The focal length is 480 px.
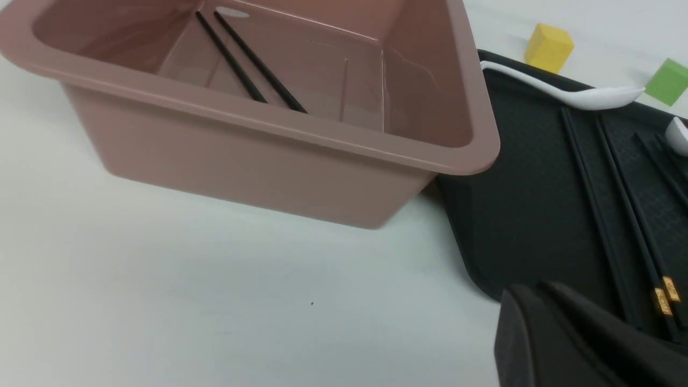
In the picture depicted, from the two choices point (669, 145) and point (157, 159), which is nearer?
point (157, 159)

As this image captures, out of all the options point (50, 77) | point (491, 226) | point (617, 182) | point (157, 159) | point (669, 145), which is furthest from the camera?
point (669, 145)

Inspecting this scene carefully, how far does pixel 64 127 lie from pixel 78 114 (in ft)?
0.252

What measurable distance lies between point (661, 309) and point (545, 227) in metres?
0.084

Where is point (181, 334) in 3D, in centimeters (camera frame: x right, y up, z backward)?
(-7.5, -6.2, -22.3)

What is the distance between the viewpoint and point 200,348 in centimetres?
22.1

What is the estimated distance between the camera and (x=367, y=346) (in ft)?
0.804

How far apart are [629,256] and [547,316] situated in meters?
0.286

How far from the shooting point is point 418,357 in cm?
24.9

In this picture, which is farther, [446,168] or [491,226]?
[491,226]

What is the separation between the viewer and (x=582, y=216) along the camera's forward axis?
360 mm

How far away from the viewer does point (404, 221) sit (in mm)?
315

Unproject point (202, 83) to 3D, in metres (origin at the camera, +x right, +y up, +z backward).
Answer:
(-0.104, 0.084, -0.351)

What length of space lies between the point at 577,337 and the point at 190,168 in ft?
0.691

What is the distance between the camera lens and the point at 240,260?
0.259 m

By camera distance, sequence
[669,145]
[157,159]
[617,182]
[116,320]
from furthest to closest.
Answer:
[669,145]
[617,182]
[157,159]
[116,320]

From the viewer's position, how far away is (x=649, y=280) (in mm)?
323

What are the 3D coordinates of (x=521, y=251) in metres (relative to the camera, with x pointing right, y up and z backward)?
(0.114, -0.034, -0.315)

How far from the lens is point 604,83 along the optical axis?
22.05 inches

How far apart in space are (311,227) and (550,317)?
0.656 feet

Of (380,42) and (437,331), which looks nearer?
(437,331)

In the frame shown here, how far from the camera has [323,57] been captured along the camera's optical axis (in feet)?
1.396

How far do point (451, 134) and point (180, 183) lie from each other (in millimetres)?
153
